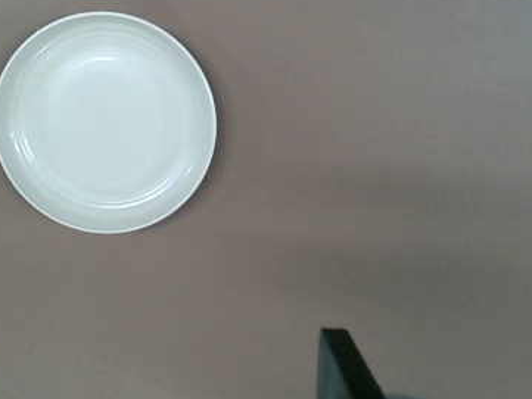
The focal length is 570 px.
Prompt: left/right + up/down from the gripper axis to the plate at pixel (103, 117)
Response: Left: 6.8 cm, up: 3.3 cm.

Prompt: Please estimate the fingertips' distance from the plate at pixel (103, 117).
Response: 37.4 cm.

